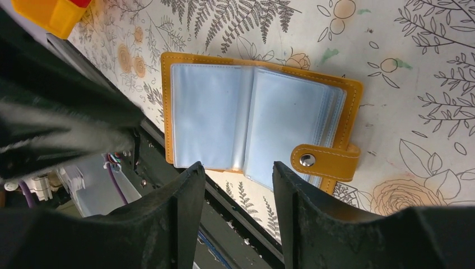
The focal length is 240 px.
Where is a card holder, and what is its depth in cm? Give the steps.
Location: (218, 92)
Edges: (164, 113), (350, 133)
Apparent size = √((350 - 164)² + (133 - 113)²) = 187 px
Real size ≈ 14.6 cm
Distance from the camera = focal length · real size / apparent size = 240 · 14.6 / 187 = 18.7 cm
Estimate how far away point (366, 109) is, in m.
0.15
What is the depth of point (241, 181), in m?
0.24
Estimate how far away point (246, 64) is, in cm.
18.8
